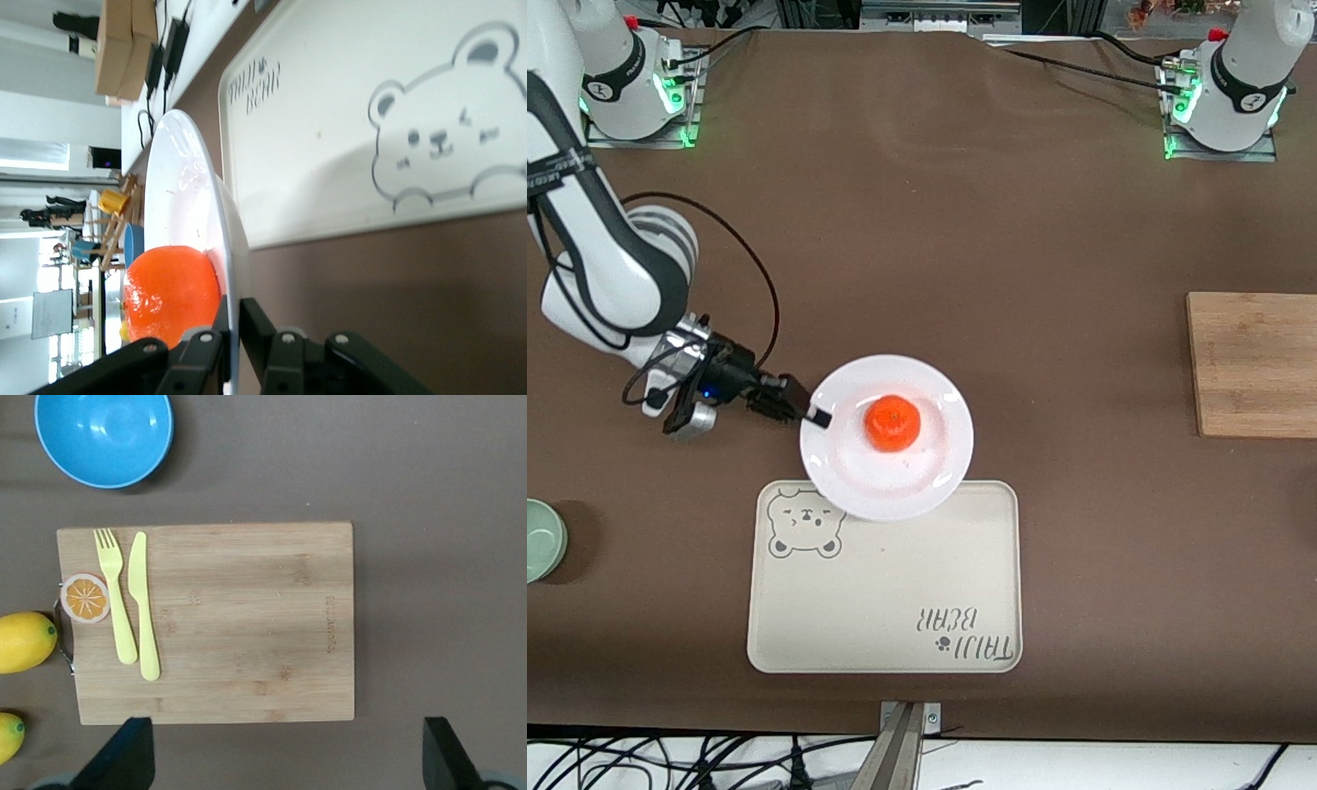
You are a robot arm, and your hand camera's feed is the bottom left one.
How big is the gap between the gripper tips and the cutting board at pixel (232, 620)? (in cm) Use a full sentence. The cutting board at pixel (232, 620) lies roughly 37.1 cm from the fingertips.
